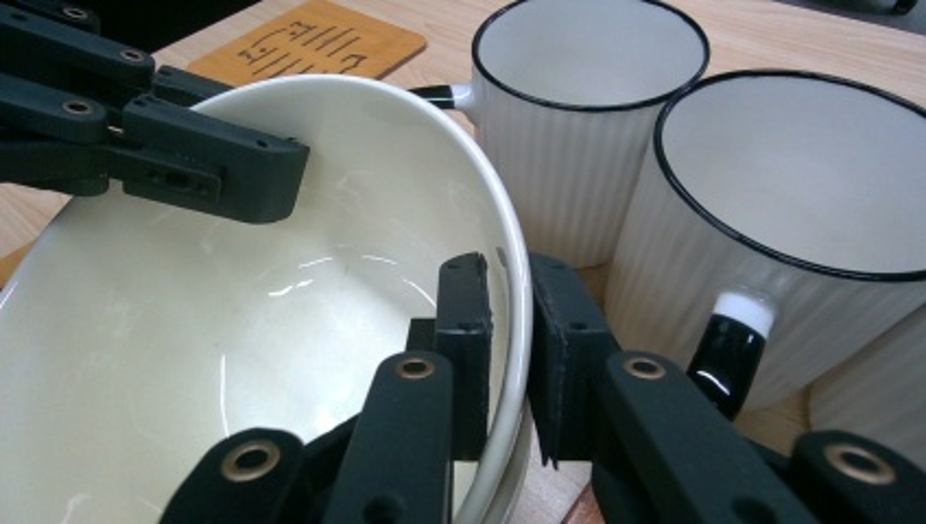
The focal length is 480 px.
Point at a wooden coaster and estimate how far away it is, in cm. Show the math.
Pixel: (322, 38)
Endpoints: (222, 46), (416, 35)
Size in pixels = sqrt((416 - 222)^2 + (46 - 35)^2) = 194 px
Physical size: about 15.9 cm
Distance from the camera = focal length * physical size / size in pixels = 480 * 15.9 / 194 = 39.3 cm
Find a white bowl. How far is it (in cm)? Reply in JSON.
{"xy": [197, 326], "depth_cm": 14.0}
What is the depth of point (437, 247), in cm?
13.1
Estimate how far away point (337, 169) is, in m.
0.123
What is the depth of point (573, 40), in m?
0.214
